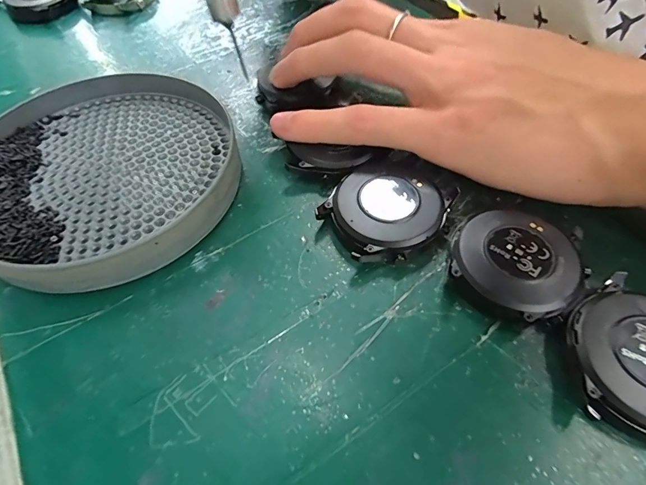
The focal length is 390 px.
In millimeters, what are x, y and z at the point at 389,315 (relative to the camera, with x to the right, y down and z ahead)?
(23, 26, 136)

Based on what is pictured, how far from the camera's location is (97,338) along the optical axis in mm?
135

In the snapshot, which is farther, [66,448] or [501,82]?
[501,82]

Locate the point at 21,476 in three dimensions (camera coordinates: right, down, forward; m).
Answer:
(-0.086, 0.067, 0.111)

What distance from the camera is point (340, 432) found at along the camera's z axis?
11.6cm

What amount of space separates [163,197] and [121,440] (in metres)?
0.090

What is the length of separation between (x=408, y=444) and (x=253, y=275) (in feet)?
0.253

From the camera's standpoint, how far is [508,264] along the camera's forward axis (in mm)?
136

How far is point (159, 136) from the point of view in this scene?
0.184 m

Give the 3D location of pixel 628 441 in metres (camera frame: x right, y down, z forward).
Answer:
(0.088, 0.057, 0.111)

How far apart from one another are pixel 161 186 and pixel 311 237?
0.222ft

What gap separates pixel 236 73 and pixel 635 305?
0.217 meters

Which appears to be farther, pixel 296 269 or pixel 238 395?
pixel 296 269

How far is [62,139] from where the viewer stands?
18.4 centimetres

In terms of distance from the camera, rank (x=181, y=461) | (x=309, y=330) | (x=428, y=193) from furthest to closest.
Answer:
(x=428, y=193), (x=309, y=330), (x=181, y=461)

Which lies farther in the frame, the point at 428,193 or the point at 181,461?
the point at 428,193

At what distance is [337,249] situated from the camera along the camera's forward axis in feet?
0.506

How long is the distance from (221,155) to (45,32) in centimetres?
19.8

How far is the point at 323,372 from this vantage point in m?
0.126

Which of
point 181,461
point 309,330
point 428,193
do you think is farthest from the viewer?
point 428,193

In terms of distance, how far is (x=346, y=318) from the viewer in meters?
0.137

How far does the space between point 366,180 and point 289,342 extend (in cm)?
7.2

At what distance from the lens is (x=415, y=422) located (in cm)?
11.7
